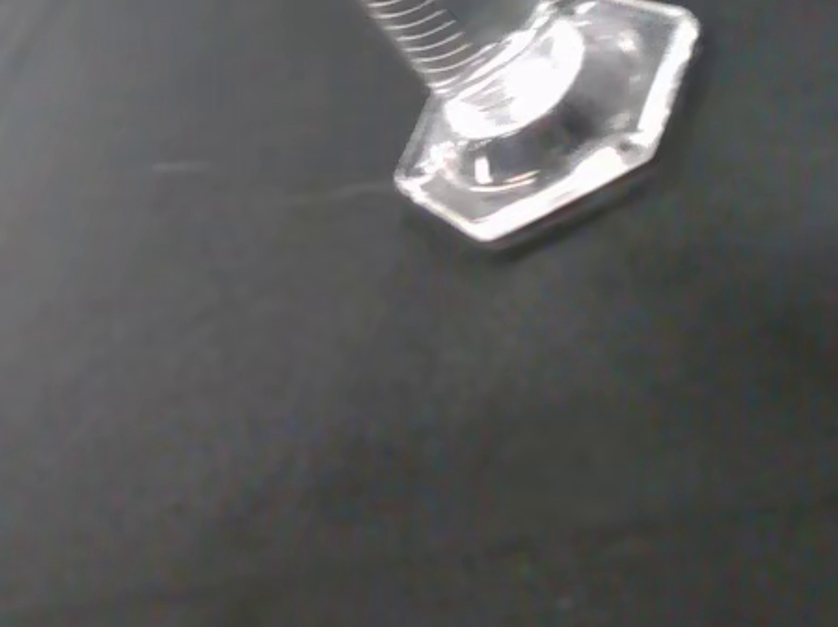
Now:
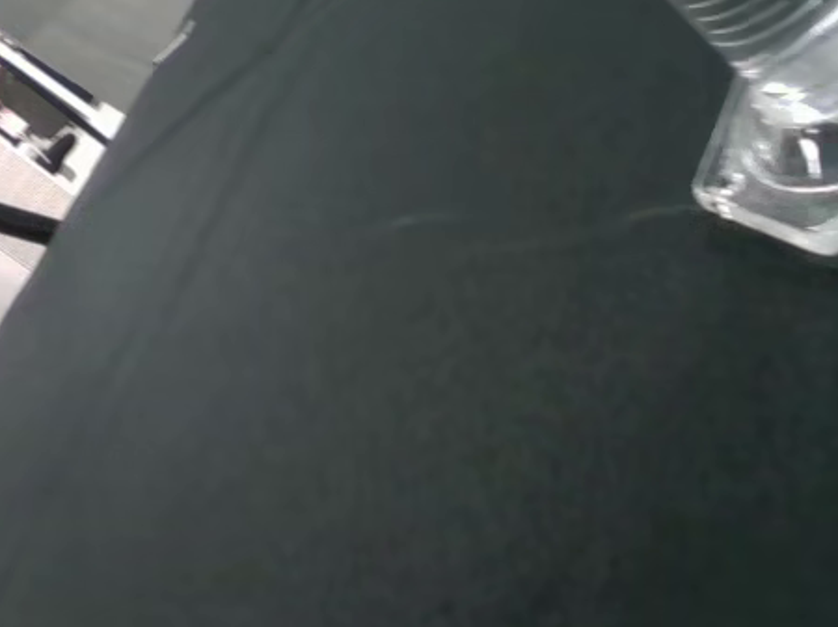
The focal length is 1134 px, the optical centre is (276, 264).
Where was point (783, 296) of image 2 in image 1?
[453, 271]
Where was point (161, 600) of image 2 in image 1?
out of view
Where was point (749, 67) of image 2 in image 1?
[441, 88]
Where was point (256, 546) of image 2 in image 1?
[9, 459]
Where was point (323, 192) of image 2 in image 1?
[82, 129]
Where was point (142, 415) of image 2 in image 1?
out of view
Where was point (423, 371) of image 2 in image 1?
[168, 310]
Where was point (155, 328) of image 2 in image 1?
out of view
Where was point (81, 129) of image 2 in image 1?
out of view
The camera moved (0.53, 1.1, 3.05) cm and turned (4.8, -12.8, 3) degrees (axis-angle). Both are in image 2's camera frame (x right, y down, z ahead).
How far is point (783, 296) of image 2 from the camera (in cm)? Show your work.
Same point in image 1: (453, 271)
Lens distortion: small
Without the rotation = (453, 271) rotated by (-4.8, 12.8, -3) degrees = (731, 353)
Shift in y = 353 - 296 = 57 px
Pixels from centre = 353 - 264 = 89 px
Depth = (focal length · move down - pixels from centre · move ahead) / shift = (1134 · 1.1 - 89 · 3.05) / 57 = (1247.4 - 271.45) / 57 = 975.95 / 57 = 17.1 cm
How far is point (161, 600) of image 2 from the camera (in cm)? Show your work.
Same point in image 1: out of view, so can't triangulate
Depth by eye ≈ 26.8 cm
